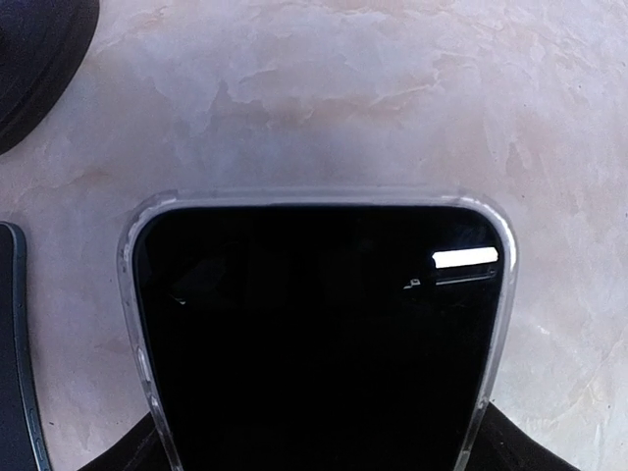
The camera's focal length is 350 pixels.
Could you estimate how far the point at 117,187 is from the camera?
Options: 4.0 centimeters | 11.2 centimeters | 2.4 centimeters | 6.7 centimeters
11.2 centimeters
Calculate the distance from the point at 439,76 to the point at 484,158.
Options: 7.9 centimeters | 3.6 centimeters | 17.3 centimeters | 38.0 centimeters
3.6 centimeters
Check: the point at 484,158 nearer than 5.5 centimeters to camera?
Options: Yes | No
No
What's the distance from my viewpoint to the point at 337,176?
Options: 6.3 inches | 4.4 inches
4.4 inches
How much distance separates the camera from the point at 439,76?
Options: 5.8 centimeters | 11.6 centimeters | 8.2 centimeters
11.6 centimeters
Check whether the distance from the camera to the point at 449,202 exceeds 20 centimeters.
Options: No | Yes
No
